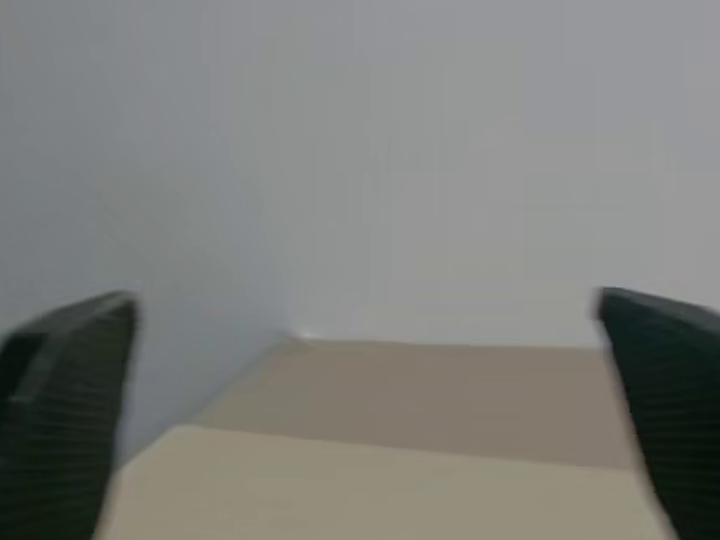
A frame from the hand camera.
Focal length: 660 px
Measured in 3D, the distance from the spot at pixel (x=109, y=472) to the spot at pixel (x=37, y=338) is 0.9 inches.
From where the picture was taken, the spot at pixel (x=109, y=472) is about 3.3 inches away.
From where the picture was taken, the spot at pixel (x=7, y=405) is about 2.4 inches away.
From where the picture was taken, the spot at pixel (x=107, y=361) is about 3.3 inches away.
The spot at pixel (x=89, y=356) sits 3.1 inches from the camera.
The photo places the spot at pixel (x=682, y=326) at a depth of 3.2 inches.
